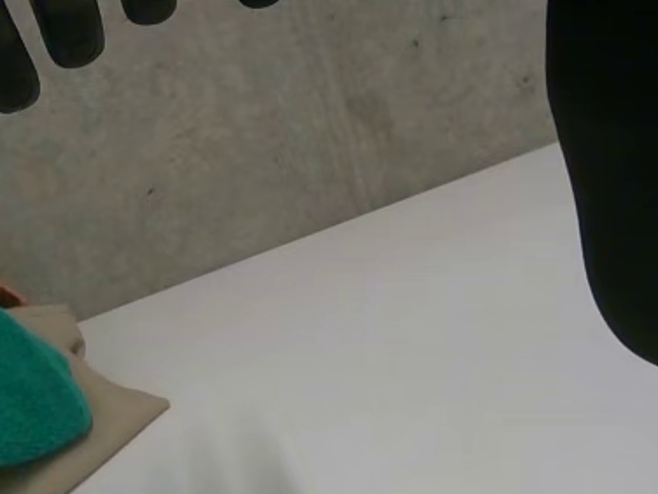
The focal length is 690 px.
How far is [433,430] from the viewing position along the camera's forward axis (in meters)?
0.341

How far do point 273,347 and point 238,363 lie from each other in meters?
0.027

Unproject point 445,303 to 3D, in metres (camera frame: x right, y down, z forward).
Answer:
(0.078, 0.039, 0.470)

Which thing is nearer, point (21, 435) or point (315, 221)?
point (21, 435)

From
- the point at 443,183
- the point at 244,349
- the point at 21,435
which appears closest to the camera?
the point at 21,435

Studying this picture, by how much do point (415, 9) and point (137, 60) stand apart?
28.7 centimetres

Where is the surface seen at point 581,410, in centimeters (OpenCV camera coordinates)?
(11.6, 7.6, 32.4)

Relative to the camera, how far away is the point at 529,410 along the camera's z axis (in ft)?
1.096

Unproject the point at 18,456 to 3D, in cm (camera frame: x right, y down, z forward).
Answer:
(-16.0, 10.8, 34.0)

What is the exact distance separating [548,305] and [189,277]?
0.396m

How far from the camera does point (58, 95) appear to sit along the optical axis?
63.3 cm

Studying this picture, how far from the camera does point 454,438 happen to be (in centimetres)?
33.0

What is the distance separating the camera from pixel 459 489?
0.970 ft

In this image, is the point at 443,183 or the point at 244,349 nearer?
the point at 244,349

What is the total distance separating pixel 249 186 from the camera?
2.321 feet

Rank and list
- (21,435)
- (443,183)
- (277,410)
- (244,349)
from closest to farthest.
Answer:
(21,435), (277,410), (244,349), (443,183)

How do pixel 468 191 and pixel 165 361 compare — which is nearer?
pixel 165 361

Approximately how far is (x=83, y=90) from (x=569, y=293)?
18.40 inches

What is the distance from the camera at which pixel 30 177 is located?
2.106 ft

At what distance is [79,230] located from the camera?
66.6 centimetres

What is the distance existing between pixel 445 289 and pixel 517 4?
40.2 cm

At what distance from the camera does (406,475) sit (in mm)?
313

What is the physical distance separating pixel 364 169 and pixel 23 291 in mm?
373
